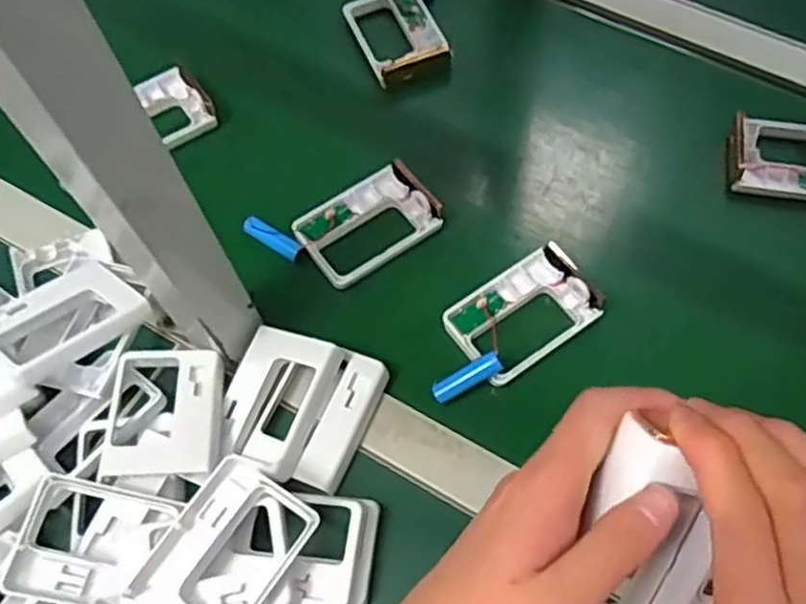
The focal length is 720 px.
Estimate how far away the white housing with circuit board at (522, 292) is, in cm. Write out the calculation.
Edges: (464, 356), (580, 272)
True size: about 10.1 cm
Size in pixels = sqrt((580 - 464)^2 + (356 - 272)^2) = 143 px
Distance = focal length * true size / size in pixels = 720 * 10.1 / 143 = 50.9 cm
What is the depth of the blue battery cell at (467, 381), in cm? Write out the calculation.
Edges: (433, 397), (499, 359)
True size: about 5.1 cm
Size in pixels = sqrt((499 - 433)^2 + (397 - 359)^2) = 76 px
Distance = focal length * true size / size in pixels = 720 * 5.1 / 76 = 48.3 cm
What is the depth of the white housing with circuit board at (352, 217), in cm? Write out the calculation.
Edges: (312, 262), (427, 189)
True size: about 10.2 cm
Size in pixels = sqrt((427 - 312)^2 + (262 - 189)^2) = 136 px
Distance = focal length * true size / size in pixels = 720 * 10.2 / 136 = 54.0 cm
